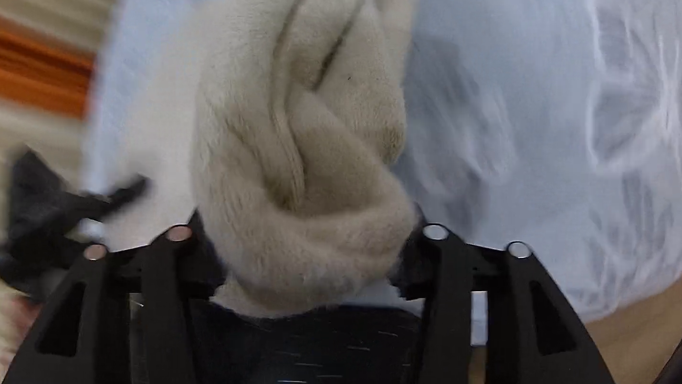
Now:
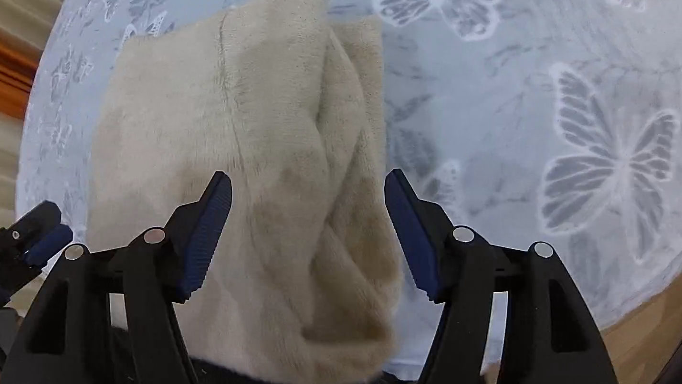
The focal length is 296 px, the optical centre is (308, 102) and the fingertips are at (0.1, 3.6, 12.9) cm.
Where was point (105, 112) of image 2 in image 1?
[156, 88]
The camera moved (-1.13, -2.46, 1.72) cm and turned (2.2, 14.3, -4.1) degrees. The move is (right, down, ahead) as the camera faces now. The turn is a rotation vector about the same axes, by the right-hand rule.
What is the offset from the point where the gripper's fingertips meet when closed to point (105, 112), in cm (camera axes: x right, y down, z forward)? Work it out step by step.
In image 1: (156, 88)
Lens distortion: too large to triangulate
Depth by eye ≈ 22.8 cm
Right of the camera ≈ -18.9 cm
Down from the camera ≈ 0.9 cm
From the fingertips = (right, down, depth) - fingertips = (-18.9, 0.9, 22.8) - (0.1, 3.6, 12.9) = (-19.0, -2.7, 9.9) cm
If I closed now, would that point be between the fingertips? no
